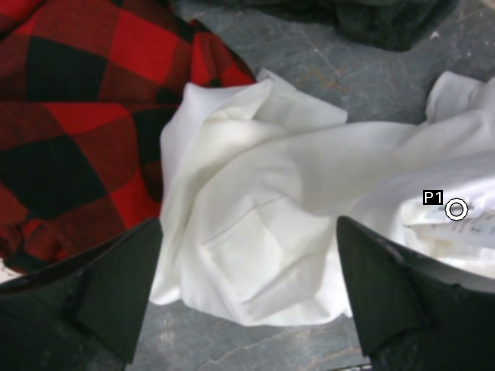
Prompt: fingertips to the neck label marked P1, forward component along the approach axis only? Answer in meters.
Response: Around 0.032m to go.

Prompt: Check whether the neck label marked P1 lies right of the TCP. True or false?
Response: True.

